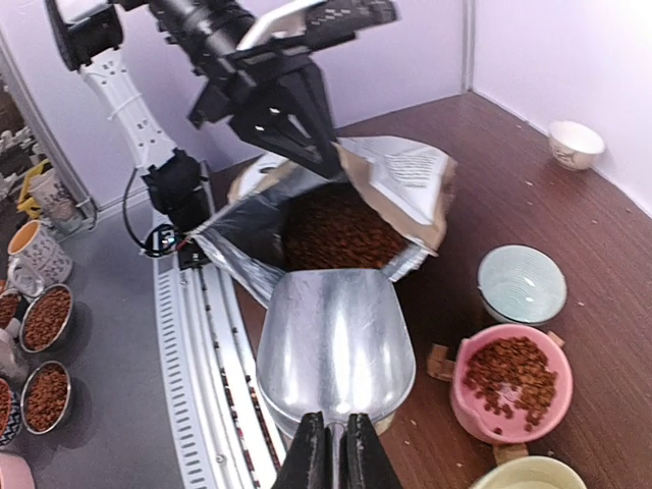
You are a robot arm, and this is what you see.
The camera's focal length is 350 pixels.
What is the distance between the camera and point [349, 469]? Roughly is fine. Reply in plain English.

Somewhere near 7 cm.

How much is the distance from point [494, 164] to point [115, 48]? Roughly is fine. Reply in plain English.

Straight line: 66 cm.

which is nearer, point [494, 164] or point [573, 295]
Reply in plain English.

I'd say point [573, 295].

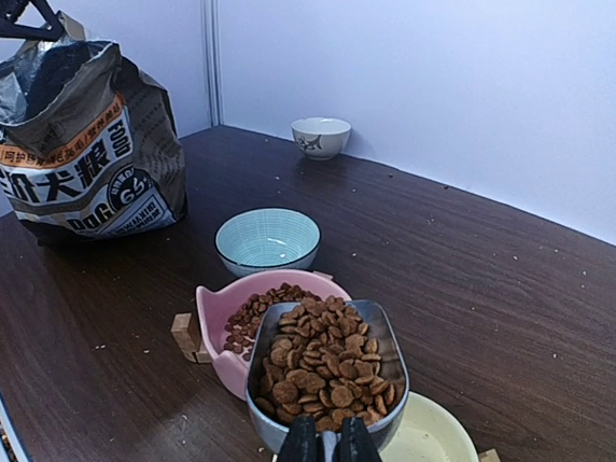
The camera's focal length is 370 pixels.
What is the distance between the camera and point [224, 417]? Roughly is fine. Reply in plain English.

Somewhere near 26 cm.

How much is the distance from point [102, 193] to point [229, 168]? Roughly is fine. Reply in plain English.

Straight line: 35 cm.

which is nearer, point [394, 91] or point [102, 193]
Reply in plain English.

I'd say point [102, 193].

